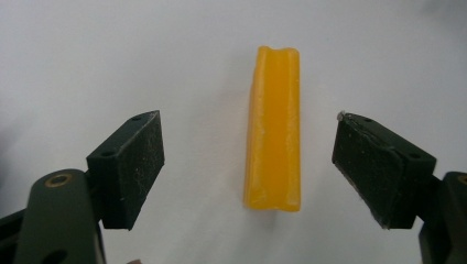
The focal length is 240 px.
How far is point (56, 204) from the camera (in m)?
0.06
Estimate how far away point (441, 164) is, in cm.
21.2
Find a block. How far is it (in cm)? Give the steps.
Location: (274, 129)
Endpoints: (272, 48), (272, 209)
Span in pixels = 209 − 48 = 161 px
Physical span ≈ 10.9 cm
Depth = focal length × physical span / span in pixels = 240 × 10.9 / 161 = 16.2 cm
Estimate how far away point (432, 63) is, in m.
0.24
